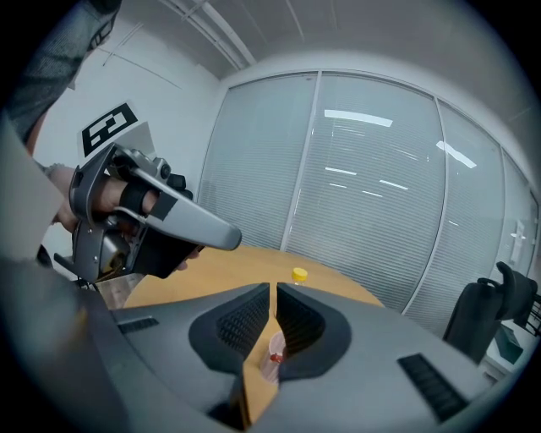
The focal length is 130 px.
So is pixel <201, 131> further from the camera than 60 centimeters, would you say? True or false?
true
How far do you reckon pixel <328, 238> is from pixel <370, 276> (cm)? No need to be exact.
43 centimeters
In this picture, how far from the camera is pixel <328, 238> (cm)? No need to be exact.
85 centimeters
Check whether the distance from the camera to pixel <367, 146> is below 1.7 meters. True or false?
true
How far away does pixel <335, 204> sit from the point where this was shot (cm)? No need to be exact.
82 centimeters
